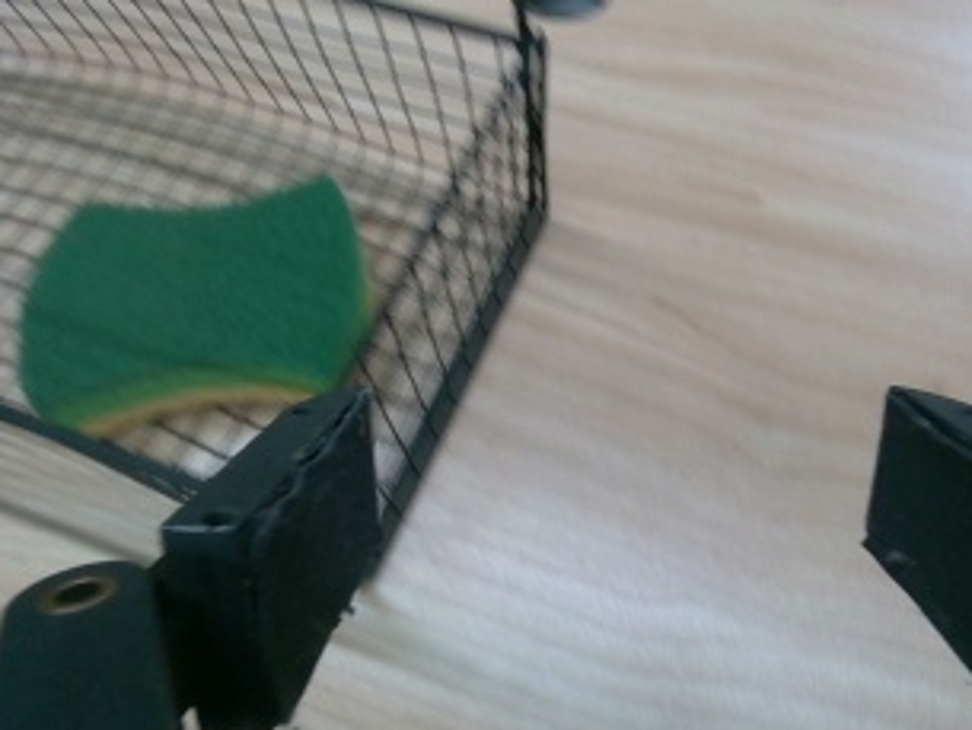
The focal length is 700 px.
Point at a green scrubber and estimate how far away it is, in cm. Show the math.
Pixel: (199, 307)
Opposite edges: (25, 328), (364, 290)
Size in pixels = √((364 - 25)² + (328 - 290)²) = 341 px
Real size ≈ 10.3 cm
Distance = focal length × real size / size in pixels = 700 × 10.3 / 341 = 21.1 cm
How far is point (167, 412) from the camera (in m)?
0.217
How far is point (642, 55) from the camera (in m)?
0.298
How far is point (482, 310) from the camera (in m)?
0.235
